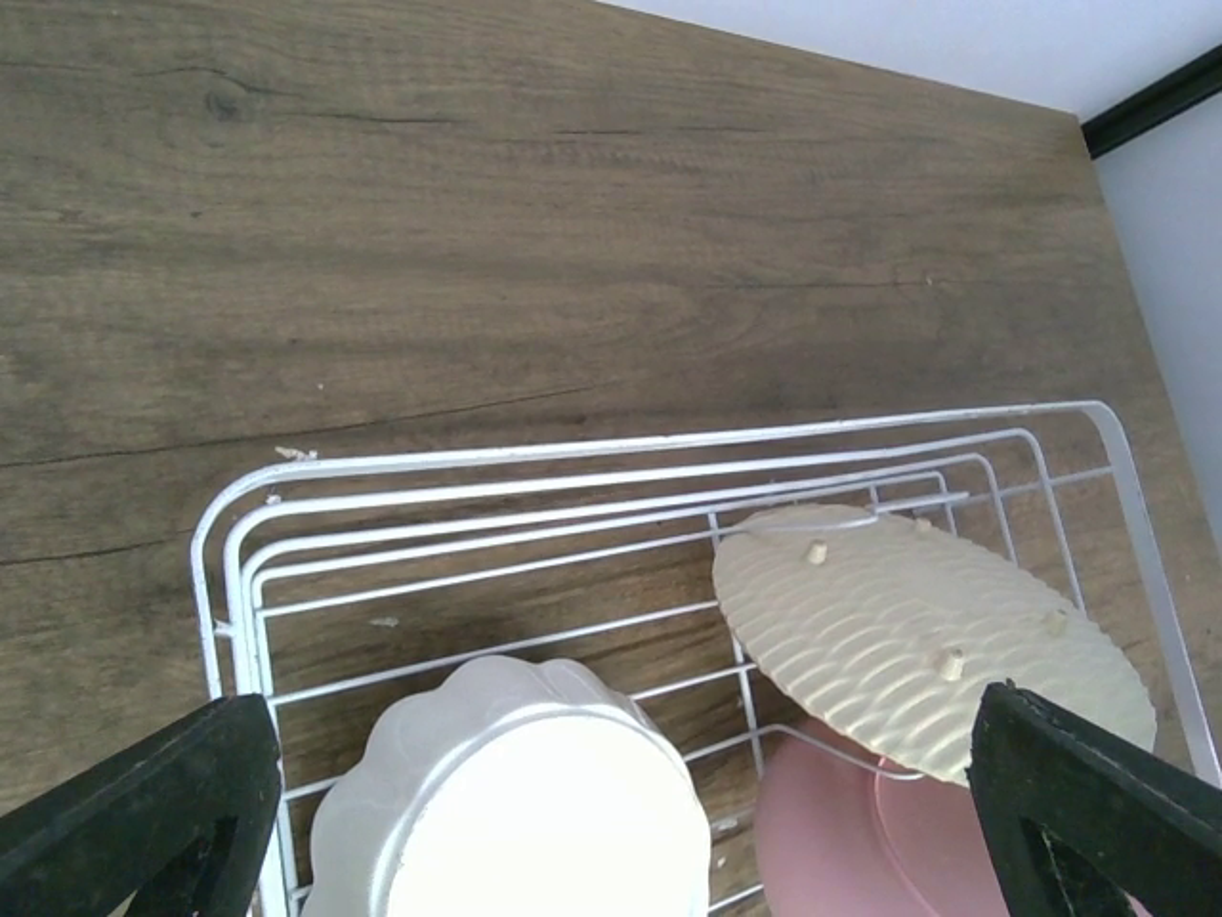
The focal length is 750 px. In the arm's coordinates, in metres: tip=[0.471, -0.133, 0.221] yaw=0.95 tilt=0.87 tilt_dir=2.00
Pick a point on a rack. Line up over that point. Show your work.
Rack: pixel (312, 543)
Going straight down, the gripper lands at: (332, 708)
Offset right in the picture: about -0.013 m
Offset up in the picture: about 0.058 m
Picture right, in the arm's axes = (cos(yaw), sin(yaw)) = (cos(0.95), sin(0.95)) = (0.582, 0.813)
Picture up, in the arm's axes = (-sin(yaw), cos(yaw)) = (-0.813, 0.582)
Move = offset right * picture right + offset up * picture up = -0.013 * (0.582, 0.813) + 0.058 * (-0.813, 0.582) = (-0.055, 0.023) m
Goal = tip + move = (0.471, -0.133) + (-0.055, 0.023) = (0.416, -0.110) m
Length of the move = sqrt((-0.055)^2 + 0.023^2) = 0.060 m
Lined up already (within 0.02 m)? 0.060 >= 0.02, so no
